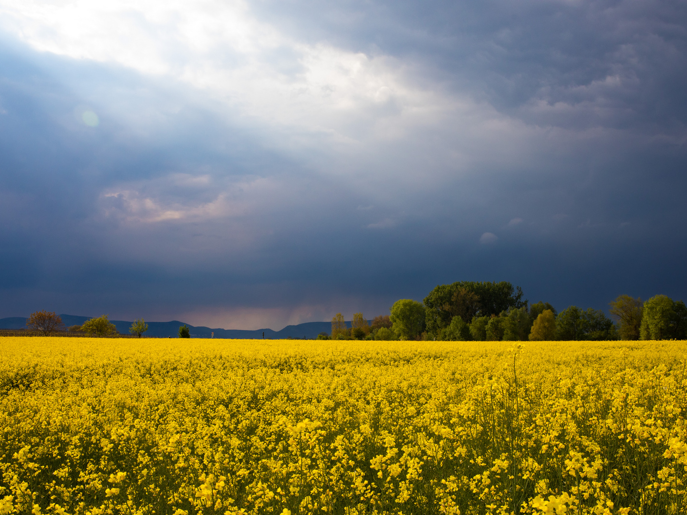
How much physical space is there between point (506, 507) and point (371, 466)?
1.69 meters

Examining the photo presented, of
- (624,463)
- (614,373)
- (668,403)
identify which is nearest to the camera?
(624,463)

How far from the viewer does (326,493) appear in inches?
197

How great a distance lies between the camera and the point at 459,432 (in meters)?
6.32

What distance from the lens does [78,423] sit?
357 inches

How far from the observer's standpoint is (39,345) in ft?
86.2

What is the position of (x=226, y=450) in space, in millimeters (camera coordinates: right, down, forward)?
(-1969, 3303, 7246)

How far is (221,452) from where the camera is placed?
640 cm

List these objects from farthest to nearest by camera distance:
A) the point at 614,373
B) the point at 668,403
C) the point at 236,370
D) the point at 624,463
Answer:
the point at 236,370 → the point at 614,373 → the point at 668,403 → the point at 624,463

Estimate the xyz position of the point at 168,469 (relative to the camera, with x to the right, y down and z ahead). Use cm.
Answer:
(-263, 323, 647)

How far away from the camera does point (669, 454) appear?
4027mm

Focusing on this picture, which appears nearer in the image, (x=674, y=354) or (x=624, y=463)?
(x=624, y=463)

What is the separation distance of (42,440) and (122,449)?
7.11ft

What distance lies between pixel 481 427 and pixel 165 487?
4713mm

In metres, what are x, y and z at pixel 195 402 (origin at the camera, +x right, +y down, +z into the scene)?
(-3.89, 3.87, 11.30)

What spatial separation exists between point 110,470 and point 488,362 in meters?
12.6

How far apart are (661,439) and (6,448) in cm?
1119

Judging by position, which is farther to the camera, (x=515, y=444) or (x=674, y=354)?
(x=674, y=354)

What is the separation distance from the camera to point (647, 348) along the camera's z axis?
71.0 feet

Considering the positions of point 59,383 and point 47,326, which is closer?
point 59,383

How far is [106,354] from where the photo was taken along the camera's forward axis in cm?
2054

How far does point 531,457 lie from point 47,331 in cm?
7277

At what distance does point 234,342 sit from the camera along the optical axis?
3412 cm
